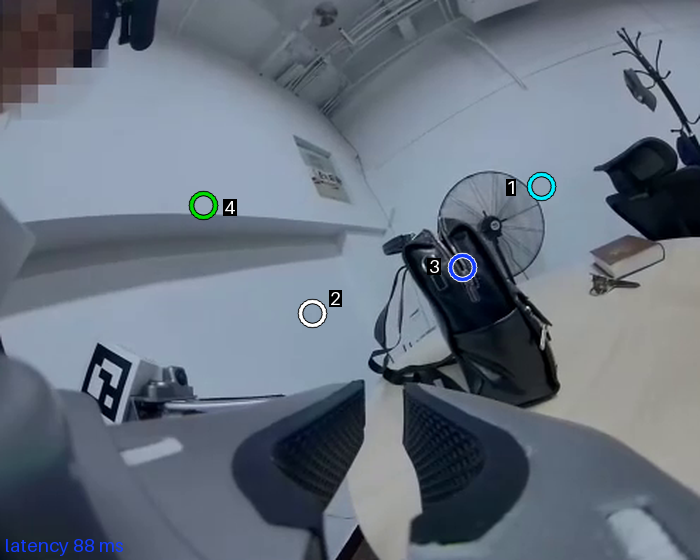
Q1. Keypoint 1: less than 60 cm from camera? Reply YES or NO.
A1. NO

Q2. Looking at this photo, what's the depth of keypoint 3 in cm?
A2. 24.9

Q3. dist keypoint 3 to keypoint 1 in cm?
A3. 177.4

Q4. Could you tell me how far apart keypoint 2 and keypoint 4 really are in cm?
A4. 66.4

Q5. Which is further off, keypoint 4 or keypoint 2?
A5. keypoint 2

